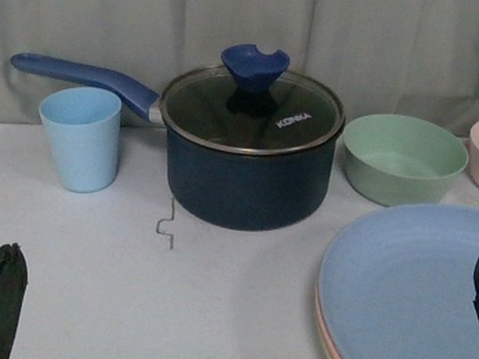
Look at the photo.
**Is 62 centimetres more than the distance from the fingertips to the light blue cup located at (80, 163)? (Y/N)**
Y

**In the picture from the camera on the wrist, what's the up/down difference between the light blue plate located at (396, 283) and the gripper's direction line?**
down: 24.9 centimetres

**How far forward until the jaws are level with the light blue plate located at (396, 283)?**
23.8 centimetres

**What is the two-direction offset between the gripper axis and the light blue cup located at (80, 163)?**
left: 11.0 centimetres, down: 21.5 centimetres

